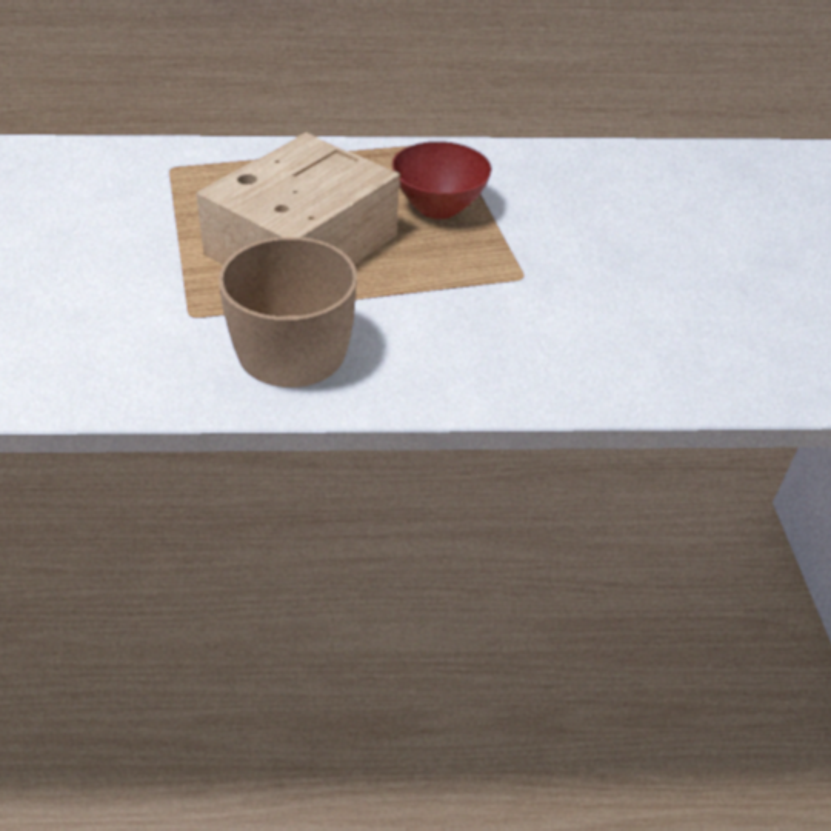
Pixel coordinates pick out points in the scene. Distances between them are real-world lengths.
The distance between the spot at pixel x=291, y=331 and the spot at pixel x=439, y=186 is 38.8 centimetres.
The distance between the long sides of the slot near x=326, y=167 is 3.5 centimetres.
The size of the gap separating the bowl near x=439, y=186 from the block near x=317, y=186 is 1.8 centimetres.
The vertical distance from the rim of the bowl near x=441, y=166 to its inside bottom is 5.3 centimetres.
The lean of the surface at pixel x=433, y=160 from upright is 28 degrees.
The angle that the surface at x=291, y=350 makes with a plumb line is 5 degrees.
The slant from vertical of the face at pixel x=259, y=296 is 8 degrees.
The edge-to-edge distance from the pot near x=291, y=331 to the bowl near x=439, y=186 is 18.2 centimetres.
